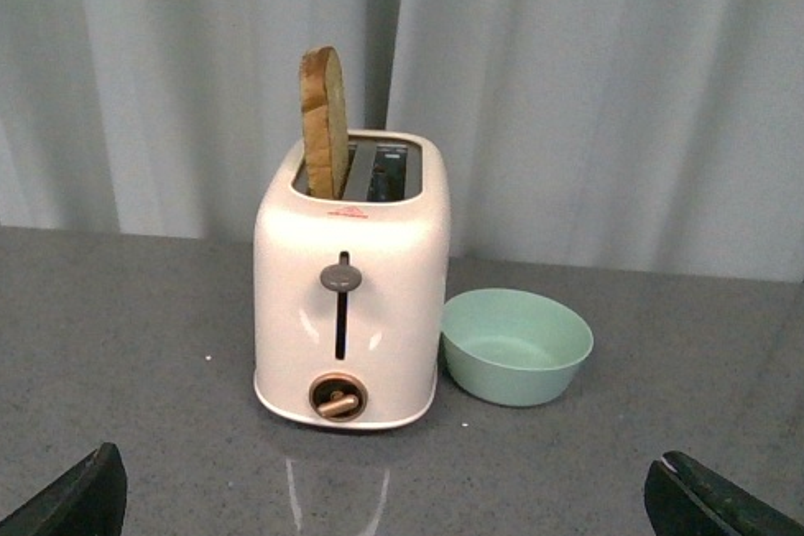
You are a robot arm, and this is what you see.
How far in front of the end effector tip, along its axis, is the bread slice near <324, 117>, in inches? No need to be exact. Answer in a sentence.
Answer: Only counting the approach direction, the bread slice near <324, 117> is forward of the fingertip plane by 14 in.
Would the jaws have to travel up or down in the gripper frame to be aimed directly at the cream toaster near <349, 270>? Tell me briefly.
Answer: The gripper should go down.
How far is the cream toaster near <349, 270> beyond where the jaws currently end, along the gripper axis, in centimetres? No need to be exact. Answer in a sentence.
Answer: Moving straight along its axis, the tool tip reaches the level of the cream toaster near <349, 270> after 26 cm.
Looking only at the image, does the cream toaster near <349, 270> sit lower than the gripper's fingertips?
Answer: No.
